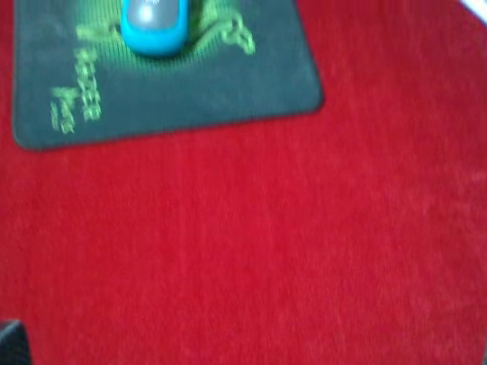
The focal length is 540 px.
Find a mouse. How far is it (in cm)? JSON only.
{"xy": [153, 24], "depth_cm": 43.9}
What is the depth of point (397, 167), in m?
0.418
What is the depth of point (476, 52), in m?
0.476
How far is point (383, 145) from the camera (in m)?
0.427
